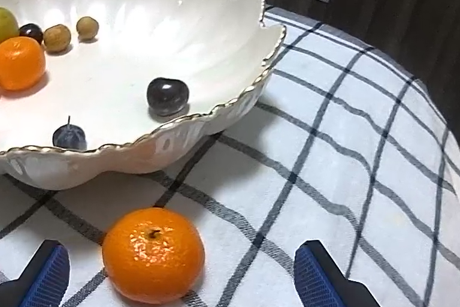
Side to side, the width of the mandarin at [154, 255] is about 0.04 m.
Of the white scalloped bowl at [171, 26] and the mandarin at [154, 255], the lower depth value goes to the mandarin.
The straight-line distance between the white scalloped bowl at [171, 26] and the mandarin at [154, 255] is 0.24 m.
